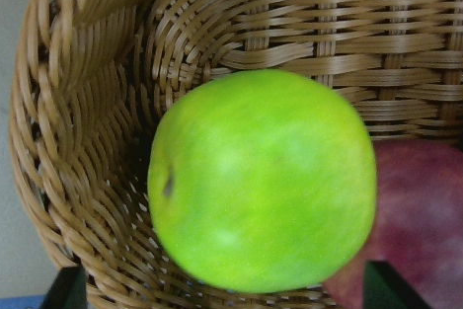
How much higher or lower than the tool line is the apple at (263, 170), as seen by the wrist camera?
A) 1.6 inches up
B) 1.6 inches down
A
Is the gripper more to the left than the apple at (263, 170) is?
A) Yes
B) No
A
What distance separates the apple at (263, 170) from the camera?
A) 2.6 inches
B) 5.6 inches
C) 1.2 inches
B
